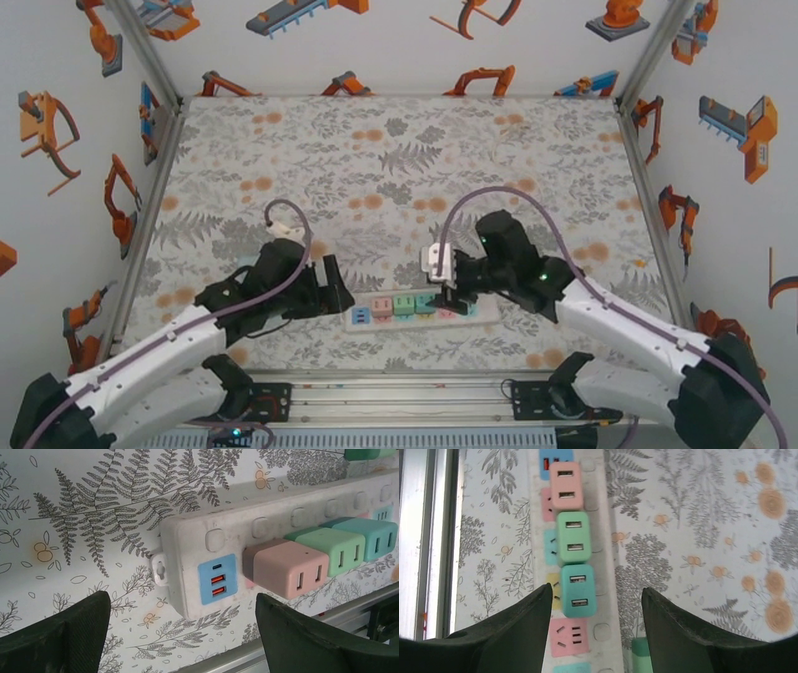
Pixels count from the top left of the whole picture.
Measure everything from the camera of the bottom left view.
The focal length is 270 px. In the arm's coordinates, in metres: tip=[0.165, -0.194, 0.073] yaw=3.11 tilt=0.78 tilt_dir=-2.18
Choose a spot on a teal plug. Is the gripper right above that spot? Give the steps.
Teal plug: pixel (375, 540)
Going straight down, the gripper lands at: (143, 571)
Error right in the image ≈ 0.160 m
Error up in the image ≈ 0.022 m
Image right, in the arm's axes = (cos(yaw), sin(yaw)) = (cos(3.11), sin(3.11)) = (-1.000, 0.032)
Image up, in the arm's axes = (-sin(yaw), cos(yaw)) = (-0.032, -1.000)
Move = error right × image right + error up × image up = 0.160 × (-1.000, 0.032) + 0.022 × (-0.032, -1.000) = (-0.161, -0.017) m
Target = tip + move = (0.165, -0.194) + (-0.161, -0.017) = (0.004, -0.211) m
Distance to move = √((-0.161)² + (-0.017)²) = 0.162 m
Lined up (within 0.02 m)? 0.162 ≥ 0.02, so no
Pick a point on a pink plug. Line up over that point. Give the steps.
Pink plug: pixel (284, 570)
Going straight down, the gripper lands at: (143, 571)
Error right in the image ≈ 0.070 m
Error up in the image ≈ 0.008 m
Image right, in the arm's axes = (cos(yaw), sin(yaw)) = (cos(3.11), sin(3.11)) = (-1.000, 0.032)
Image up, in the arm's axes = (-sin(yaw), cos(yaw)) = (-0.032, -1.000)
Move = error right × image right + error up × image up = 0.070 × (-1.000, 0.032) + 0.008 × (-0.032, -1.000) = (-0.070, -0.006) m
Target = tip + move = (0.165, -0.194) + (-0.070, -0.006) = (0.095, -0.200) m
Distance to move = √((-0.070)² + (-0.006)²) = 0.070 m
Lined up before moving (within 0.02 m)? 0.070 ≥ 0.02, so no
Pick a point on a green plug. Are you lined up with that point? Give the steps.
Green plug: pixel (331, 551)
Going straight down, the gripper lands at: (143, 571)
Error right in the image ≈ 0.111 m
Error up in the image ≈ 0.017 m
Image right, in the arm's axes = (cos(yaw), sin(yaw)) = (cos(3.11), sin(3.11)) = (-1.000, 0.032)
Image up, in the arm's axes = (-sin(yaw), cos(yaw)) = (-0.032, -1.000)
Move = error right × image right + error up × image up = 0.111 × (-1.000, 0.032) + 0.017 × (-0.032, -1.000) = (-0.112, -0.013) m
Target = tip + move = (0.165, -0.194) + (-0.112, -0.013) = (0.053, -0.207) m
Distance to move = √((-0.112)² + (-0.013)²) = 0.113 m
Lined up (within 0.02 m)? 0.113 ≥ 0.02, so no
